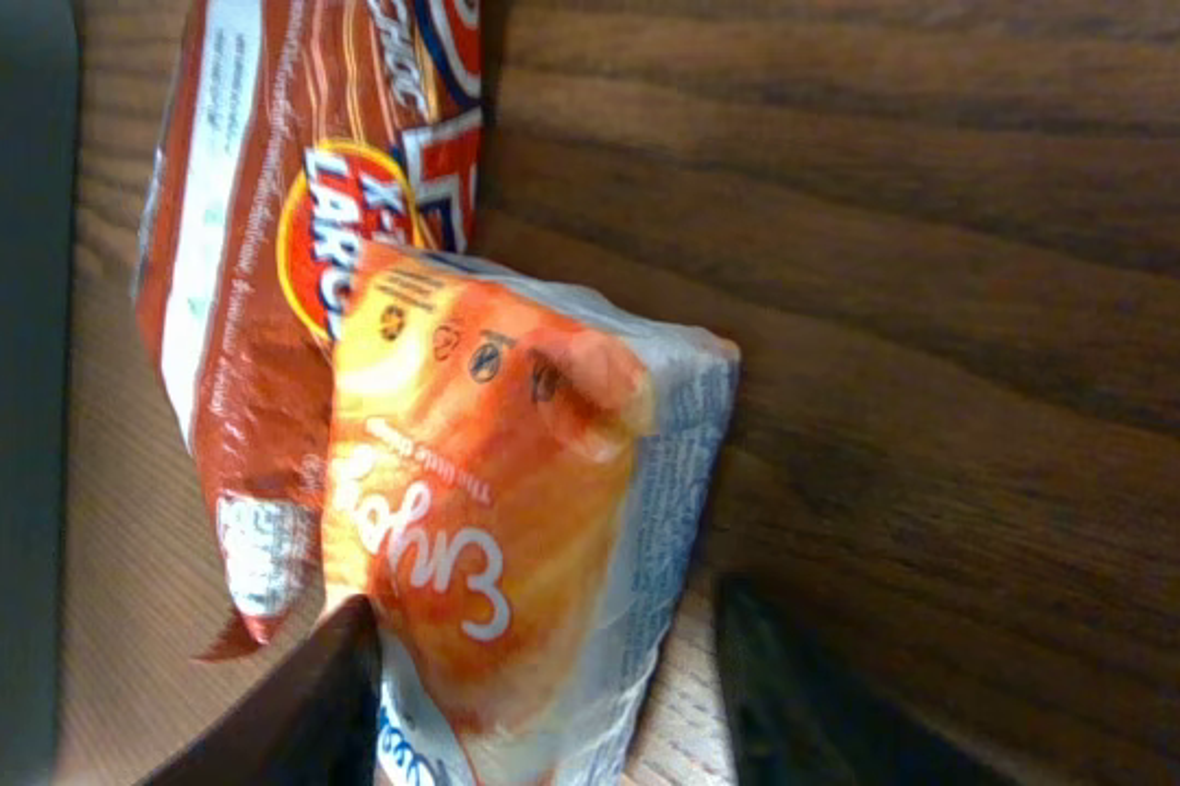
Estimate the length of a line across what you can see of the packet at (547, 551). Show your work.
True size ≈ 4.7 cm
Opposite edges: (328, 494), (679, 586)
Apparent size = √((679 - 328)² + (586 - 494)²) = 363 px
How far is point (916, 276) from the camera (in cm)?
8.1
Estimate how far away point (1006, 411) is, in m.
0.076
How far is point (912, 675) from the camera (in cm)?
8.3
